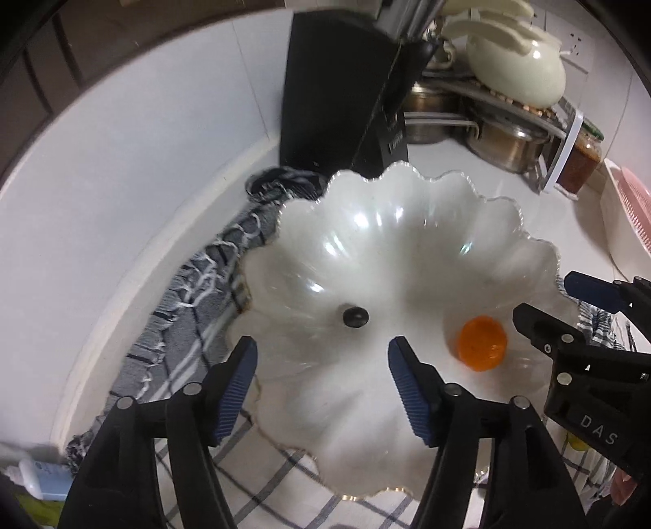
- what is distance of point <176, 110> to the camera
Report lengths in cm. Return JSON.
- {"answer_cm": 18.8}
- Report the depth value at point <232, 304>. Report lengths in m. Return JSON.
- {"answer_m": 0.249}
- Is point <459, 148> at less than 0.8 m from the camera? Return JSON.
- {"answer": true}
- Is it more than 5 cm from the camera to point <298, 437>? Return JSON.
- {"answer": true}
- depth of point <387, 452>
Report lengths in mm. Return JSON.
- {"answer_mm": 144}
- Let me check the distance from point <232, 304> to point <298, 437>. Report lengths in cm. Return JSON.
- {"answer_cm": 15.8}
